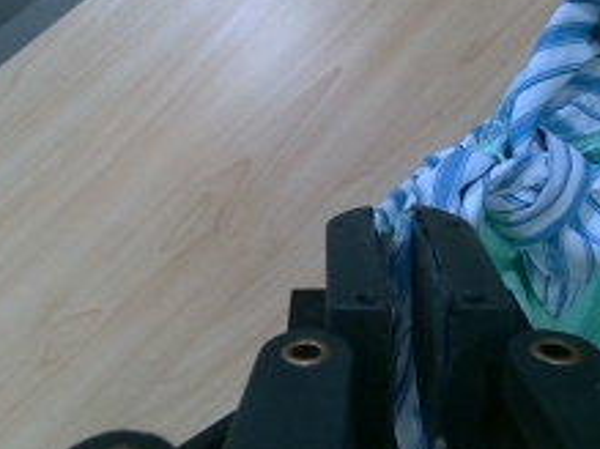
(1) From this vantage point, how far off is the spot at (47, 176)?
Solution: 32.0cm
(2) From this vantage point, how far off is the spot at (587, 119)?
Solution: 14.2cm
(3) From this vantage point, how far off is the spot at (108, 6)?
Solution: 38.2cm
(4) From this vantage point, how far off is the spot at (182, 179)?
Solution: 29.9cm
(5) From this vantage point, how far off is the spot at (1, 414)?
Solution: 25.6cm
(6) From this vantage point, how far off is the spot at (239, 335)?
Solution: 25.1cm
